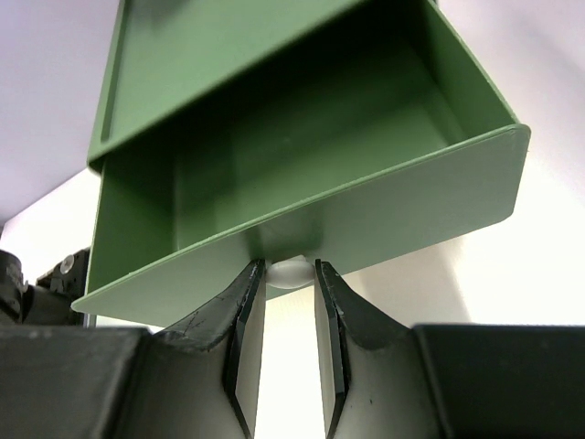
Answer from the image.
- closer to viewer the spot at 543,191 vs the green drawer at 302,147: the green drawer at 302,147
- farther from camera (the spot at 306,221 vs the spot at 322,41): the spot at 322,41
- closest between the spot at 497,37 and the small white knob at 294,268: the small white knob at 294,268
- depth to the spot at 505,299: 0.266 m
- the spot at 175,187 distance to camera: 0.251 m
- distance camera to the spot at 551,168: 0.292 m
- Euclidean the green drawer at 302,147–the small white knob at 294,268: 0.100 m
